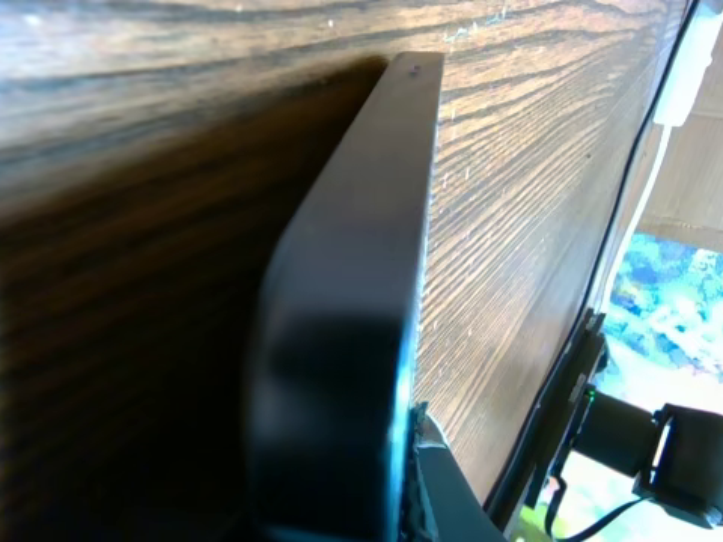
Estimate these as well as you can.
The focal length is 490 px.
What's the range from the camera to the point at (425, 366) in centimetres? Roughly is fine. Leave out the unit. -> 15
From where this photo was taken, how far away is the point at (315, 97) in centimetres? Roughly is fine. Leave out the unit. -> 7
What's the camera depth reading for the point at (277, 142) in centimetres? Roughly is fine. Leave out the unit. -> 6
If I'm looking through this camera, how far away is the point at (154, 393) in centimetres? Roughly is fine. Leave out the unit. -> 6
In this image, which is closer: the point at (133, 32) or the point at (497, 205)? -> point at (133, 32)
